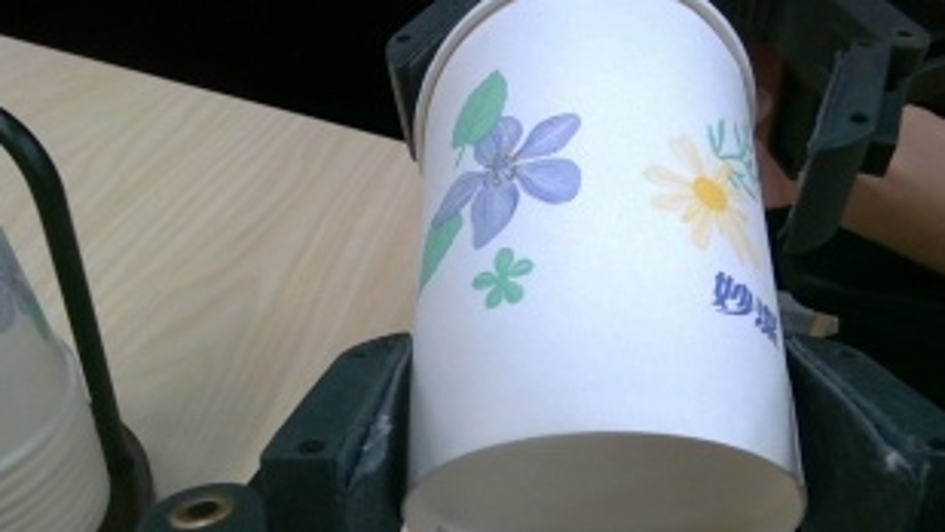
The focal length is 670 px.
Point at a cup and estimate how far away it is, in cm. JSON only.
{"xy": [594, 279], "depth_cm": 7.2}
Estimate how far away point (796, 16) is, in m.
0.148
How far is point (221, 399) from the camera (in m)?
0.268
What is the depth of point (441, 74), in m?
0.103
